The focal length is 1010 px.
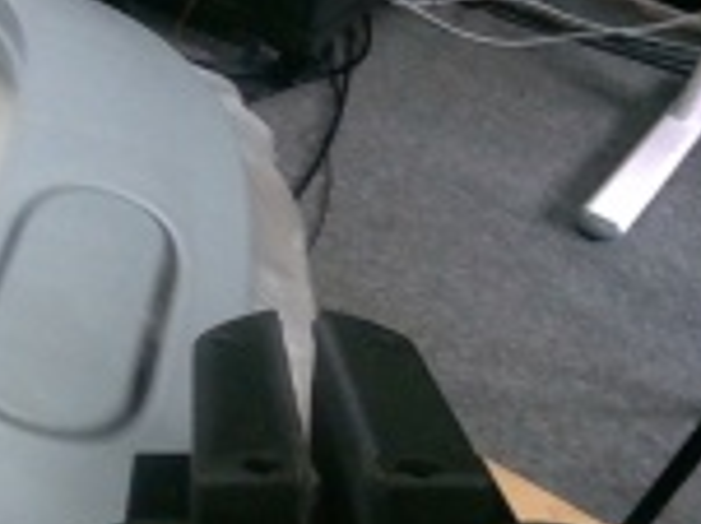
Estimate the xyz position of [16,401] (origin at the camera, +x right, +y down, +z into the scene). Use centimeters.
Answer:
(-3.7, 1.5, 10.6)

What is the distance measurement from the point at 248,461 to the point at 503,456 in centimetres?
118.3

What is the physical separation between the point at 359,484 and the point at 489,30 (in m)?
1.946

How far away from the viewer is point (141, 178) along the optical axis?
0.463 ft

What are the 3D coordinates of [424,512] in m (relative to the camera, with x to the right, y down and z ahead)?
(0.005, 0.018, 0.075)

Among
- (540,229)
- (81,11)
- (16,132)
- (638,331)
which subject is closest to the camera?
(16,132)

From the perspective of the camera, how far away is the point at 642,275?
150.7 cm

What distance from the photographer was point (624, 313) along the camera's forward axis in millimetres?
1446

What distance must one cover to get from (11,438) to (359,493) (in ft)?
0.148

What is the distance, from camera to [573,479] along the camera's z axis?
3.989ft

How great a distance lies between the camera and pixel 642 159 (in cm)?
164.9

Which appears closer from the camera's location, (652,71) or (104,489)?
(104,489)

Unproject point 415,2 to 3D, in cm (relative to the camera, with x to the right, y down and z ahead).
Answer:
(11.2, -48.4, 198.7)

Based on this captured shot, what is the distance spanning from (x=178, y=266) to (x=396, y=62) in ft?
5.708

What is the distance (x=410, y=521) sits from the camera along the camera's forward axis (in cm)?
7.5

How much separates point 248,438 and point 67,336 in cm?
4.5

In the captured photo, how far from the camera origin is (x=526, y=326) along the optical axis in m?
1.394

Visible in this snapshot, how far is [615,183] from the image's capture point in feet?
5.222

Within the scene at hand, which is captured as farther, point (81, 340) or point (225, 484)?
point (81, 340)

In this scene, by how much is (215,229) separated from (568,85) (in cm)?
178.0

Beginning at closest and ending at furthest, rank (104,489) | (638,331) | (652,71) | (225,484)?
(225,484) → (104,489) → (638,331) → (652,71)

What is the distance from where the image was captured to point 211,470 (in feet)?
0.243
